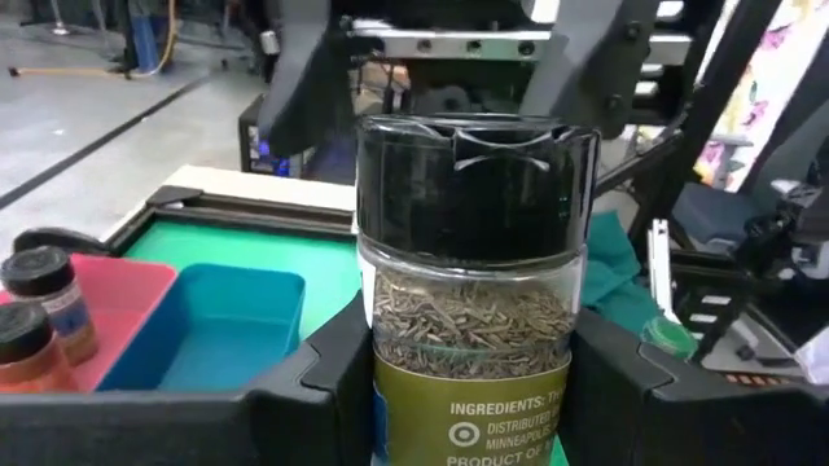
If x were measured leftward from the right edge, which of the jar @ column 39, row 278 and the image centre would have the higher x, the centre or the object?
The object.
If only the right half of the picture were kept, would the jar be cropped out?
Yes.
